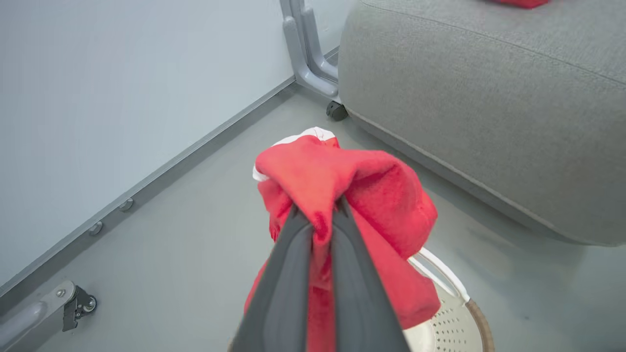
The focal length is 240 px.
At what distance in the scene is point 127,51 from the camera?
40.1 cm

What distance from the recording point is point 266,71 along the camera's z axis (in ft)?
2.069

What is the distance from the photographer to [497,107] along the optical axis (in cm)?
30.1

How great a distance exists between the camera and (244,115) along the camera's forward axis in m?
0.660

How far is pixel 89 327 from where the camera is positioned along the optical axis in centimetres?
44.0

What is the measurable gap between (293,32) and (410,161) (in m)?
0.435

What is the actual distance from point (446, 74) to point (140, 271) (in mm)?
672

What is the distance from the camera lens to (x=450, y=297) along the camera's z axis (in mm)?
303

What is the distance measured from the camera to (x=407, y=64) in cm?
36.2

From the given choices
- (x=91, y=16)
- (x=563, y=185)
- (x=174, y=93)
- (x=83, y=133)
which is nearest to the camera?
(x=563, y=185)

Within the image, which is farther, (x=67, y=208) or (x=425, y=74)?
(x=67, y=208)

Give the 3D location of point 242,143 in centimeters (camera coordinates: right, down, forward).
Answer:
(-19.6, -7.1, 66.4)

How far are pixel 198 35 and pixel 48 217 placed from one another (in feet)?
1.514

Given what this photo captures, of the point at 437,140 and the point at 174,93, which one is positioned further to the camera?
the point at 174,93

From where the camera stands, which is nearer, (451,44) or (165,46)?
(451,44)

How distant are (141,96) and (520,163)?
642 millimetres

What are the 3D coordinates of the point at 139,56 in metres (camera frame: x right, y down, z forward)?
(-0.313, -0.203, 0.418)

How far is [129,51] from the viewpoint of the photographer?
0.402 metres

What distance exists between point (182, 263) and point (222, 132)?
1.196ft

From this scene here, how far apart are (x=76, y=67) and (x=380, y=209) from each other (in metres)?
0.512

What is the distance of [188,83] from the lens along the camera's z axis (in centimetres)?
50.4

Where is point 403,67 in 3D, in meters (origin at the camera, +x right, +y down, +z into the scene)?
(0.139, -0.158, 0.369)

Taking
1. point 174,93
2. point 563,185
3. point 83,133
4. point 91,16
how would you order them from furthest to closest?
point 174,93, point 83,133, point 91,16, point 563,185
